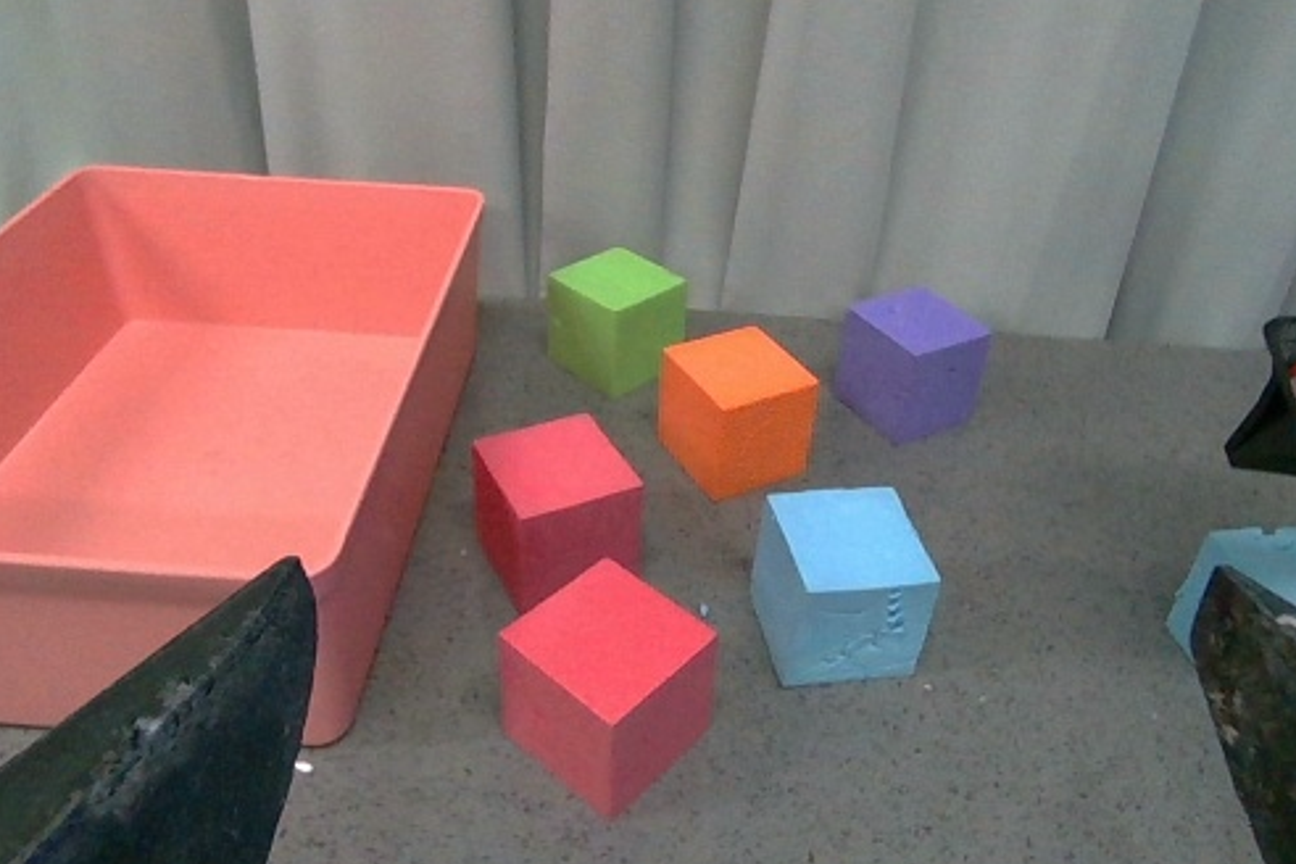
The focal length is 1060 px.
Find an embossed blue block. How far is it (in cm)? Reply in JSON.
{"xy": [846, 578], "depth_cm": 42.5}
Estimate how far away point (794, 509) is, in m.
0.457
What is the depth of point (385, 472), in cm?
42.0
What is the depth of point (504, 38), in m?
0.631
